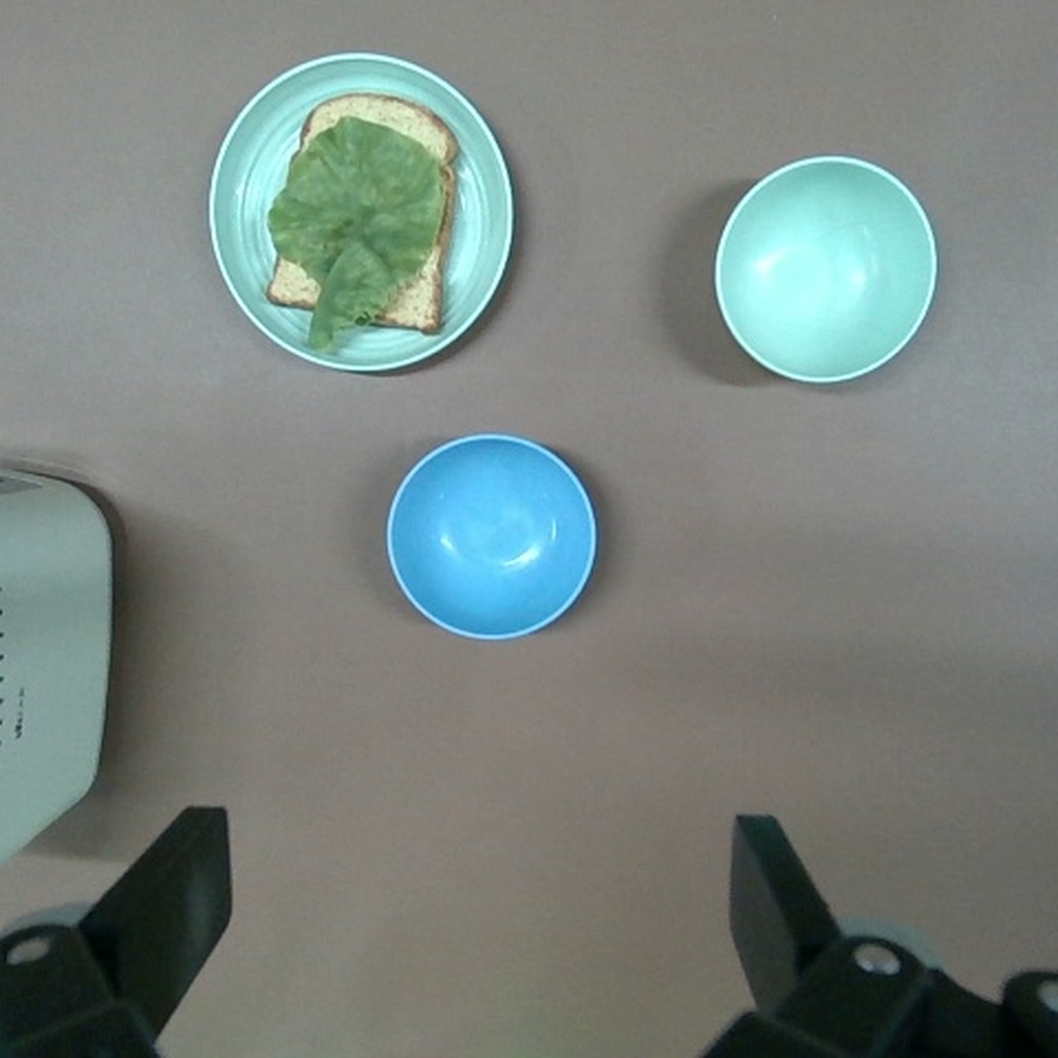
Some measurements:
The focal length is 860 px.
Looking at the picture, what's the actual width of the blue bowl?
Close to 139 mm.
